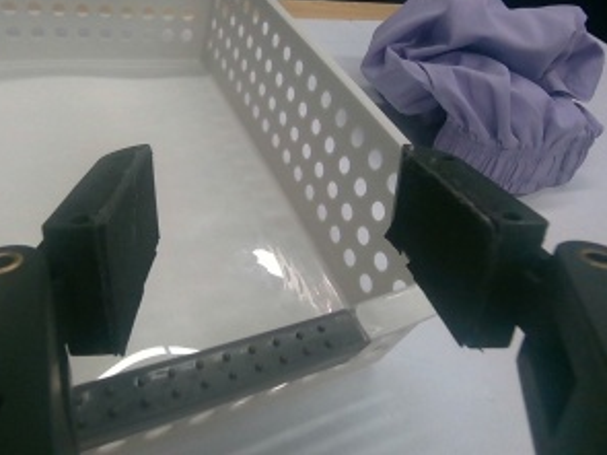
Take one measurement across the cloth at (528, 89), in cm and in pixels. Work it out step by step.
Actual size ≈ 17.5 cm
Edges: (395, 12), (602, 133)
Size in pixels = √((602 − 395)² + (133 − 12)²) = 240 px
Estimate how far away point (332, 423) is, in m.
0.181
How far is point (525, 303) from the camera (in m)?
0.076
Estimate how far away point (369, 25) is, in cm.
49.4
